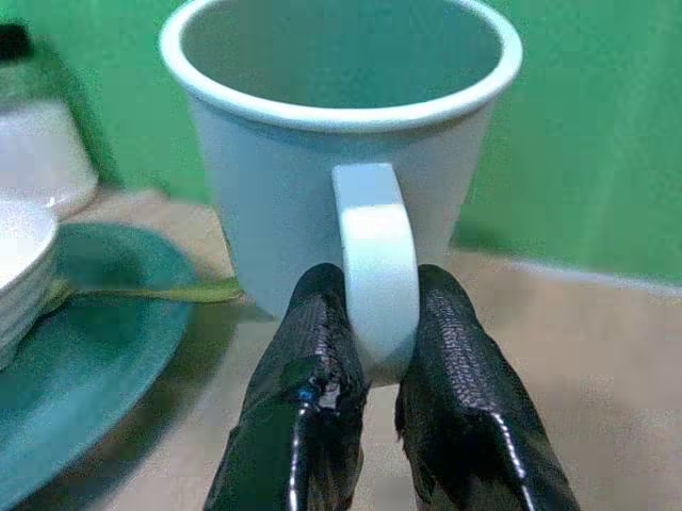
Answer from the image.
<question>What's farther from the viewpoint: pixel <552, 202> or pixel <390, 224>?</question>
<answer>pixel <552, 202></answer>
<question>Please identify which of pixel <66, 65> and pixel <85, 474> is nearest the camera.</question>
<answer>pixel <85, 474></answer>
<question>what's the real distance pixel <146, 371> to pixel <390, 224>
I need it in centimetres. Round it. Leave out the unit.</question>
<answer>16</answer>
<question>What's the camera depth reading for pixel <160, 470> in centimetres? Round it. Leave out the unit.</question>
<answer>17</answer>
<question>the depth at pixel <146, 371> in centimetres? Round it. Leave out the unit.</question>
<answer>19</answer>
